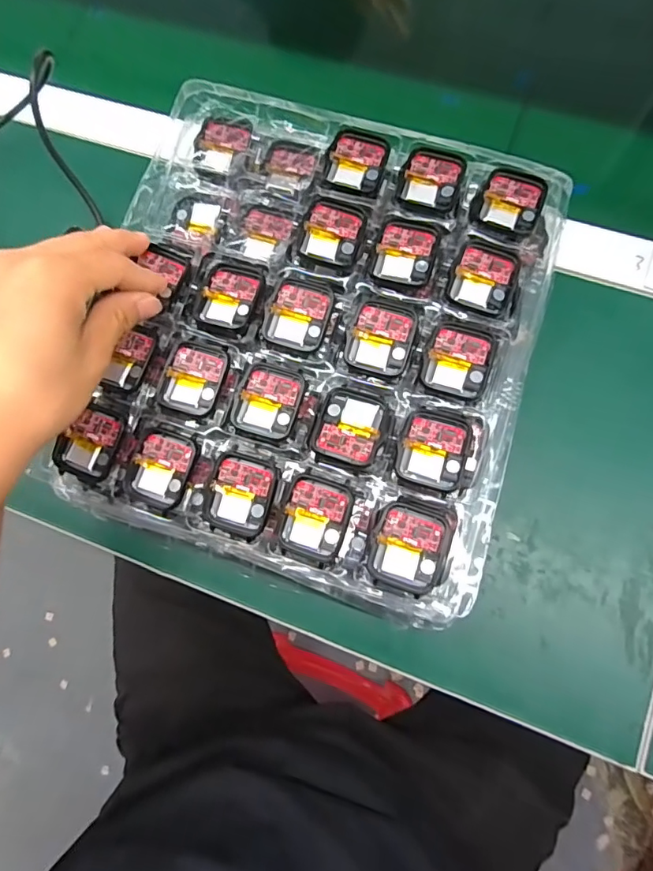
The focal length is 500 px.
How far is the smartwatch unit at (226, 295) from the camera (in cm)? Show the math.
Edge pixels: (237, 268), (221, 329)
Physical span ≈ 3.9 cm
Apparent span = √((237 − 221)² + (329 − 268)²) = 63 px
Distance from the camera = focal length × physical span / apparent span = 500 × 3.9 / 63 = 31.0 cm
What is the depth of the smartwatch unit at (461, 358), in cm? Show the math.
Edge pixels: (468, 328), (448, 395)
Physical span ≈ 4.0 cm
Apparent span = √((468 − 448)² + (395 − 328)²) = 70 px
Distance from the camera = focal length × physical span / apparent span = 500 × 4.0 / 70 = 28.6 cm
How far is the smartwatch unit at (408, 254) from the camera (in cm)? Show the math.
Edge pixels: (411, 224), (399, 284)
Physical span ≈ 3.7 cm
Apparent span = √((411 − 399)² + (284 − 224)²) = 61 px
Distance from the camera = focal length × physical span / apparent span = 500 × 3.7 / 61 = 30.3 cm
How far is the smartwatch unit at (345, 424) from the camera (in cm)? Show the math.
Edge pixels: (365, 394), (340, 464)
Physical span ≈ 4.2 cm
Apparent span = √((365 − 340)² + (464 − 394)²) = 74 px
Distance from the camera = focal length × physical span / apparent span = 500 × 4.2 / 74 = 28.4 cm
